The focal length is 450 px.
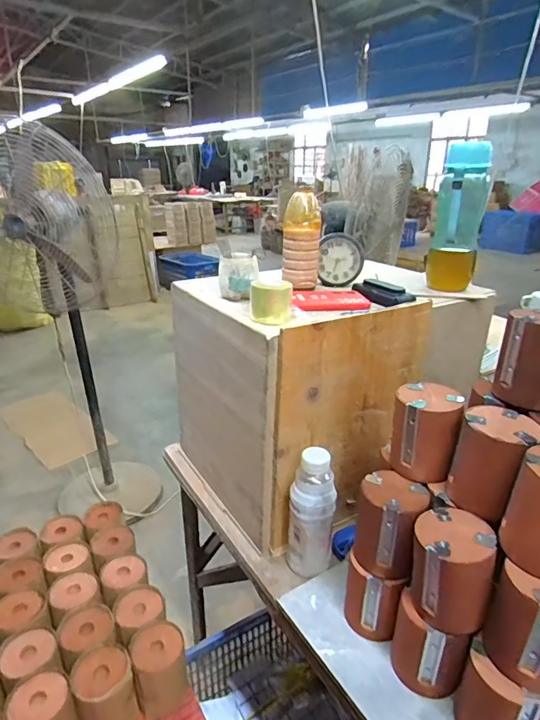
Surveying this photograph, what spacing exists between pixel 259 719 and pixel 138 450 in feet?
5.200

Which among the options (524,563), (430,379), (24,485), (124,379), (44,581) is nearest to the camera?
(524,563)

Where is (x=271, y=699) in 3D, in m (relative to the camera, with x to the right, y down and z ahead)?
(0.005, 0.787, 1.042)

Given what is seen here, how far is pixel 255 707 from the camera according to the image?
3.378 feet

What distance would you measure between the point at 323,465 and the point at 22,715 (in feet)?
1.774

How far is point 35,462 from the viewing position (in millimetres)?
2088

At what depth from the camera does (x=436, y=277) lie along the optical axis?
803 mm

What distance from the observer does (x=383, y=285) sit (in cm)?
71.4

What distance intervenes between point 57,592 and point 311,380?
0.610m

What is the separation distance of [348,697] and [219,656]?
2.272 feet

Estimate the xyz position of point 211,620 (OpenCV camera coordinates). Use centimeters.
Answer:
(-17.6, 78.3, 134.9)

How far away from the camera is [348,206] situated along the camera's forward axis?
59.33 inches

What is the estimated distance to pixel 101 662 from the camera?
2.295 ft

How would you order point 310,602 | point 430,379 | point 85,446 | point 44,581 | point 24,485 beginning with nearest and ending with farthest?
point 310,602
point 430,379
point 44,581
point 24,485
point 85,446

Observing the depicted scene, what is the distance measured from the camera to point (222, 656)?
1080 mm

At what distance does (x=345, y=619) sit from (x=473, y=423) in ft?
1.043

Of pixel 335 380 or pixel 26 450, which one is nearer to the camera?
pixel 335 380

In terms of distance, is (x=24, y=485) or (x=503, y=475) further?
(x=24, y=485)

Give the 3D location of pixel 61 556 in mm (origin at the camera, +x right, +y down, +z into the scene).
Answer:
(-409, 385, 881)

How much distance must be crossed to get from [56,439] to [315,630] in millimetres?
1979

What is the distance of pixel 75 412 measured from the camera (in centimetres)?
238.7

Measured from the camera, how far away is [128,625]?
0.753 meters
